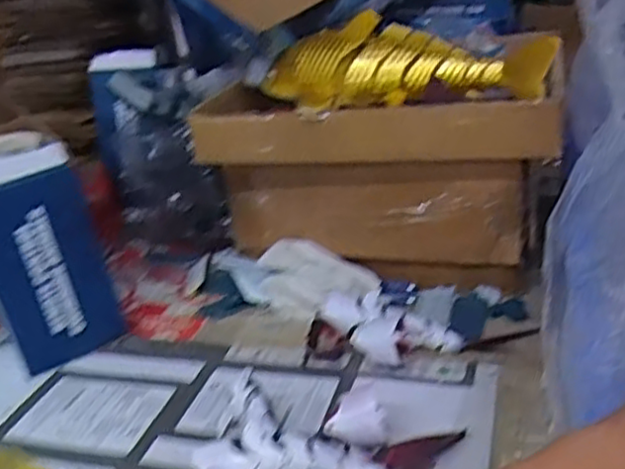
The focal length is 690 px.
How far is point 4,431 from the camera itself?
639mm

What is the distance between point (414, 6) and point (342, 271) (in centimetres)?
37.5

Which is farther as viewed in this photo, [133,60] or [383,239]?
[133,60]

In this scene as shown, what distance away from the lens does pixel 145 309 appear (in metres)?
0.820

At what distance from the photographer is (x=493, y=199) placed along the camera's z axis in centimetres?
70.0

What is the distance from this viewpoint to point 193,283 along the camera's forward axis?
848mm

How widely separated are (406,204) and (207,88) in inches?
17.35

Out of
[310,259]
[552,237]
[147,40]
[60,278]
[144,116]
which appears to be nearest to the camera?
[552,237]

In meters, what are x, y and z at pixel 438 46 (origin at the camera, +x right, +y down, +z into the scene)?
(0.119, -0.177, 0.647)

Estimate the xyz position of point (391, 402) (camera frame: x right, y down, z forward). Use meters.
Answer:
(0.069, 0.148, 0.607)

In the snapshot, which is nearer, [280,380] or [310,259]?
[280,380]

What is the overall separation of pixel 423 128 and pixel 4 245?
1.358ft

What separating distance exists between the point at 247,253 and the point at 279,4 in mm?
365

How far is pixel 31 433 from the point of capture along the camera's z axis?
62.9 centimetres

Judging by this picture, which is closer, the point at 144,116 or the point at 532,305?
the point at 532,305

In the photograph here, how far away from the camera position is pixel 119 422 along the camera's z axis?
0.631m

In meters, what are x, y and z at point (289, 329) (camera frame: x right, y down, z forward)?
(-0.025, 0.104, 0.750)

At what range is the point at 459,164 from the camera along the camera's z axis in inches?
26.68

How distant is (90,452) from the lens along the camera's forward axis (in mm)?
598

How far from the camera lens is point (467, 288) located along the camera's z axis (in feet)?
2.530

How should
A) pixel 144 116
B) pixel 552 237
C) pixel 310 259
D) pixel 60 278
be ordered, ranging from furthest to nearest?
pixel 144 116 > pixel 310 259 > pixel 60 278 > pixel 552 237

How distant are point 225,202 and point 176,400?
28.2cm

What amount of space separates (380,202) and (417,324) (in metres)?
0.138
